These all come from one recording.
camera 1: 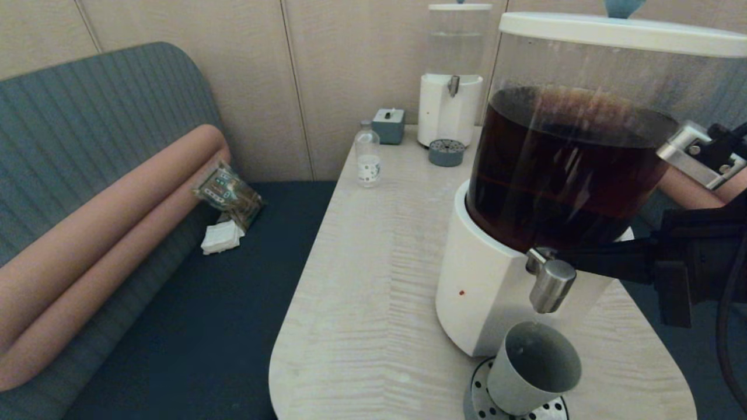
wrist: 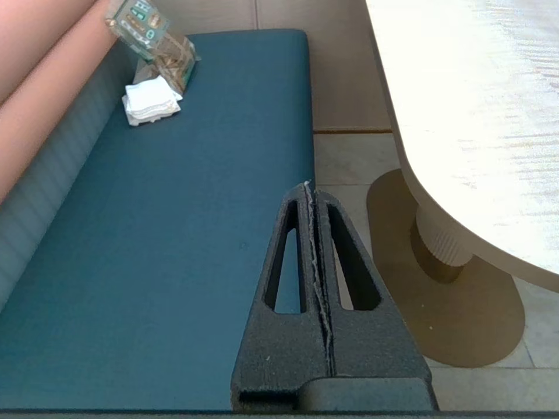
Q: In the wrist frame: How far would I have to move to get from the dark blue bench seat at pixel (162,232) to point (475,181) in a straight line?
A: approximately 22.8 inches
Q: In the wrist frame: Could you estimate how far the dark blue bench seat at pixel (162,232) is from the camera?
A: approximately 29.5 inches
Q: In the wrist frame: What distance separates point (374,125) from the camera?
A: approximately 66.5 inches
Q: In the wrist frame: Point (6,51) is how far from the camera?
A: approximately 24.7 inches
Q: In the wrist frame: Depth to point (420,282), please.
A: approximately 44.7 inches
